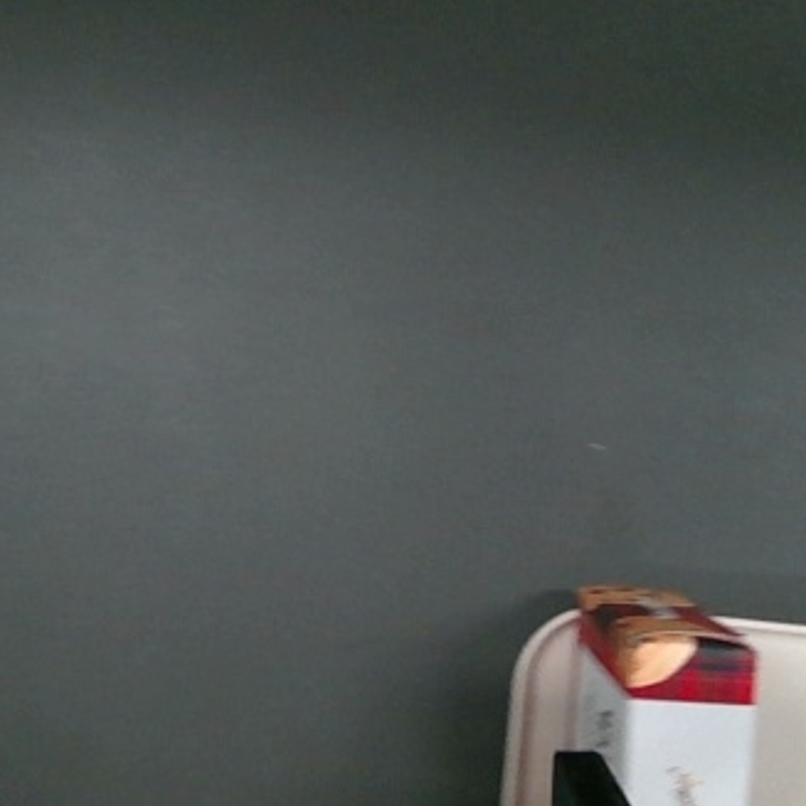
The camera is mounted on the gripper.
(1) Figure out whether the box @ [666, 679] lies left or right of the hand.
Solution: right
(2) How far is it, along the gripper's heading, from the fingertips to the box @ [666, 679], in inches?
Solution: 4.3
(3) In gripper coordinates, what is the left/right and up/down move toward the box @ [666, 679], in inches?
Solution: 4.3 to the right, then 1.3 down
